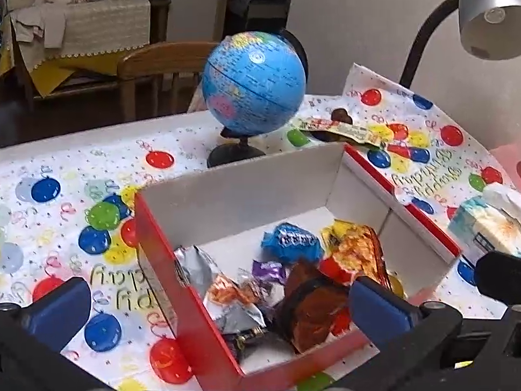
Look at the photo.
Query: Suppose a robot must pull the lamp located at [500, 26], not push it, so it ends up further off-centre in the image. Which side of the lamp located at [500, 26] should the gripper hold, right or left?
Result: right
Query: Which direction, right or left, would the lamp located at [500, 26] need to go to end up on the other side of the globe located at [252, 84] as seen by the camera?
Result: left
